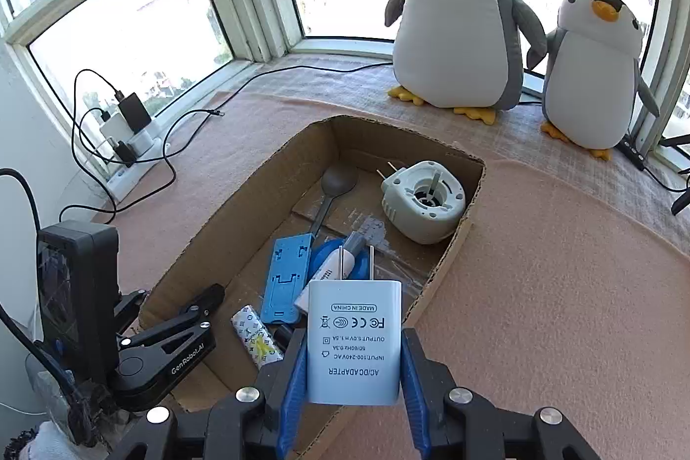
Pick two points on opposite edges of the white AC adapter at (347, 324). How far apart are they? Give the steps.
Physical size: about 3.3 cm
Edges: (308, 324), (400, 326)
Size in the image = sqrt((400 - 308)^2 + (326 - 324)^2) = 92 px
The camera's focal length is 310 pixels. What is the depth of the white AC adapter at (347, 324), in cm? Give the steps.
Distance = focal length * physical size / size in the image = 310 * 3.3 / 92 = 11.1 cm
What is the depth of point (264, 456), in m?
0.064
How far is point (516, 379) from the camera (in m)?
0.187
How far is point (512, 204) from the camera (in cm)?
26.4
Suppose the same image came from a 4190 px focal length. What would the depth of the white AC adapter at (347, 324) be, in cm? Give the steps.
Distance = focal length * physical size / size in the image = 4190 * 3.3 / 92 = 150.3 cm
